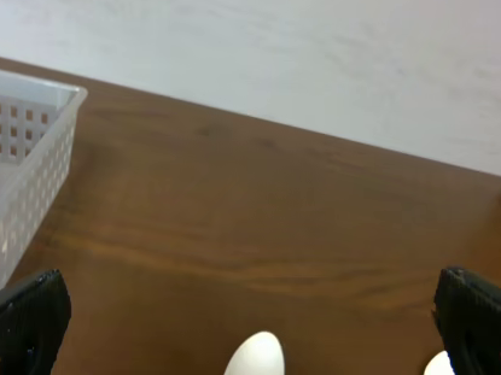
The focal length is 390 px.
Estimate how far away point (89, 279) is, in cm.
29.4
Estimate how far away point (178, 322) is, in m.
0.282
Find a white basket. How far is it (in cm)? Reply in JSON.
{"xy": [31, 170], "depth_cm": 25.5}
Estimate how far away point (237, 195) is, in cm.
43.6
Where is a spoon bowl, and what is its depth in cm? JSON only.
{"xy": [256, 355], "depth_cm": 27.3}
